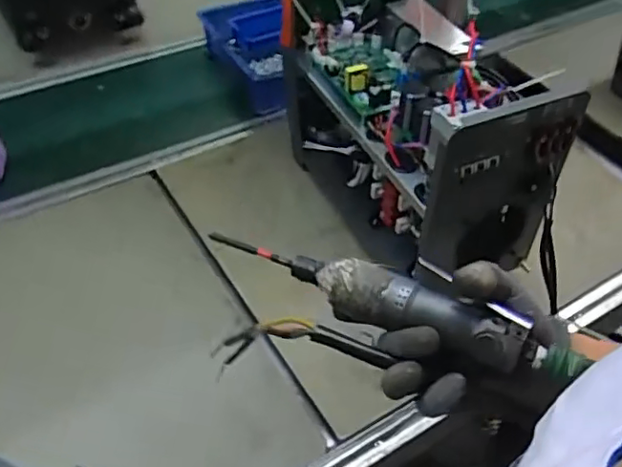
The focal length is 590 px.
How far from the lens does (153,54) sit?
134.3cm

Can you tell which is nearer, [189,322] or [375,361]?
[375,361]

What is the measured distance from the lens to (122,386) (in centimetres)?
76.3

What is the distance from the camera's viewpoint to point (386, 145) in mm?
793

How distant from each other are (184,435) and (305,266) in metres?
0.404

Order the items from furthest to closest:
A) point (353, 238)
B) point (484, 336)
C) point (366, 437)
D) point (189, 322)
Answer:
point (353, 238) > point (189, 322) > point (366, 437) > point (484, 336)

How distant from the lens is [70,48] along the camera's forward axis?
1.447m

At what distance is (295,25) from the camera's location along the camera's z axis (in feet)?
2.939

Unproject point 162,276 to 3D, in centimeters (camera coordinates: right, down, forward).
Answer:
(-20.8, 6.3, 86.2)

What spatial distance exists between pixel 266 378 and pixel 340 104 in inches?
15.15

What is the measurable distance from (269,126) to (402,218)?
429 millimetres

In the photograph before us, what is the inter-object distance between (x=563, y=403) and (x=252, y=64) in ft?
3.370

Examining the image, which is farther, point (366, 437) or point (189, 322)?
point (189, 322)

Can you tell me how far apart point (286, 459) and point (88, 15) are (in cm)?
108.0

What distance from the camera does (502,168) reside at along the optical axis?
68.1cm

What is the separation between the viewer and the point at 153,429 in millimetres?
745

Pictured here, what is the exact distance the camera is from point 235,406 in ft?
2.498

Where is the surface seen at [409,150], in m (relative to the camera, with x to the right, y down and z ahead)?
(0.126, -0.104, 0.754)

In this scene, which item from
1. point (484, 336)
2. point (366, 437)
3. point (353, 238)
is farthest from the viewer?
point (353, 238)

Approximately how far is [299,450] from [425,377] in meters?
0.394

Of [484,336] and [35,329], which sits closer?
[484,336]

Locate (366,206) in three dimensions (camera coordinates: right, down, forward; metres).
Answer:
(0.090, -0.042, 0.955)

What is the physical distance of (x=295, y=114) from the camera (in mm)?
1043
